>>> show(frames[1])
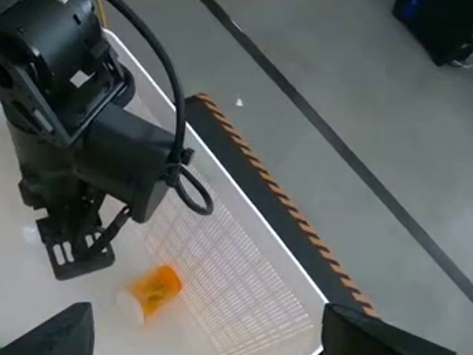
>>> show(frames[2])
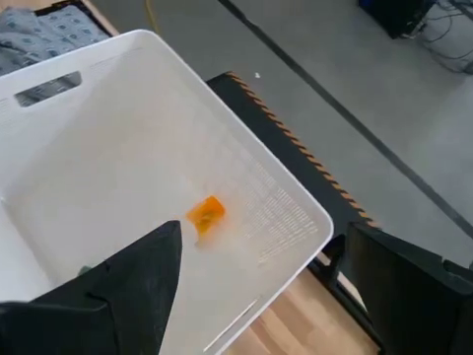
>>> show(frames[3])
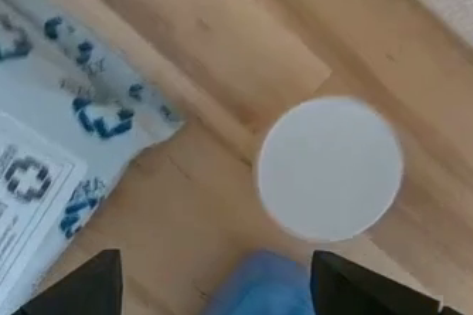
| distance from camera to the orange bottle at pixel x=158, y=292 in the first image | 52.9 centimeters |
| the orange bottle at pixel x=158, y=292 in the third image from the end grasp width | 6.0 centimeters |
